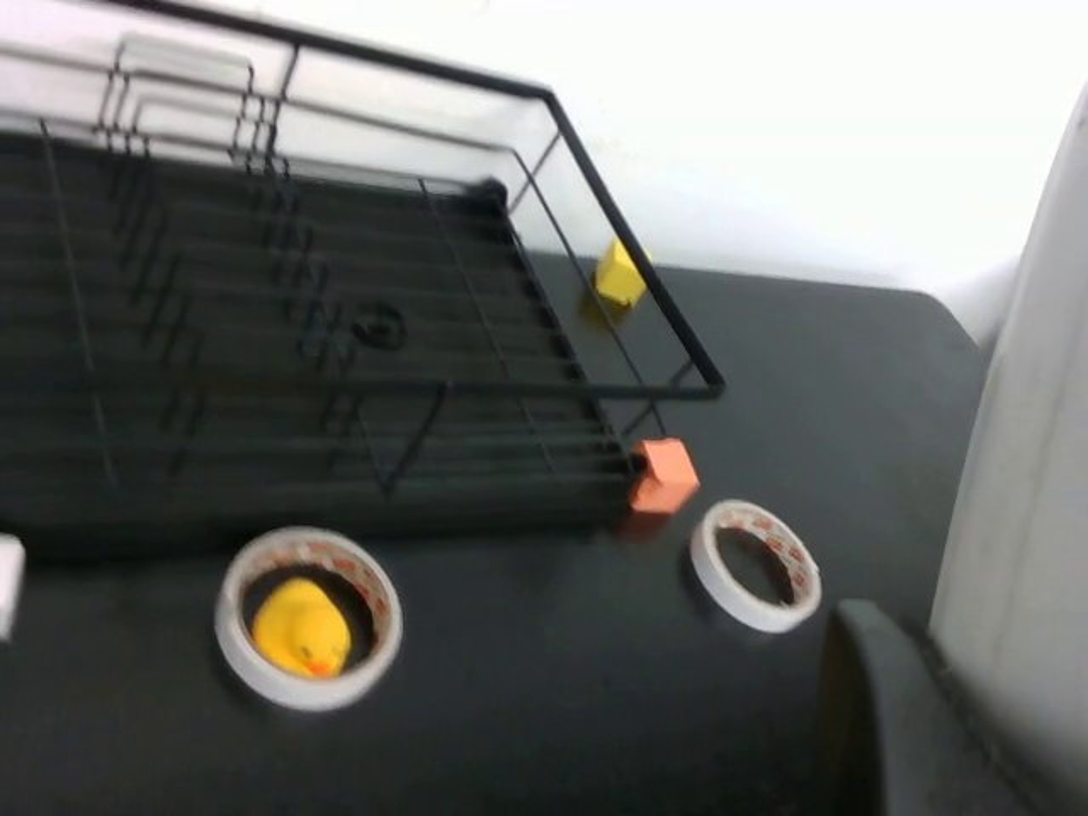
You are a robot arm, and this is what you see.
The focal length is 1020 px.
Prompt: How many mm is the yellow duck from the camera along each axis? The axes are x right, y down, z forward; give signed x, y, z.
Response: (-121, 105, 523)

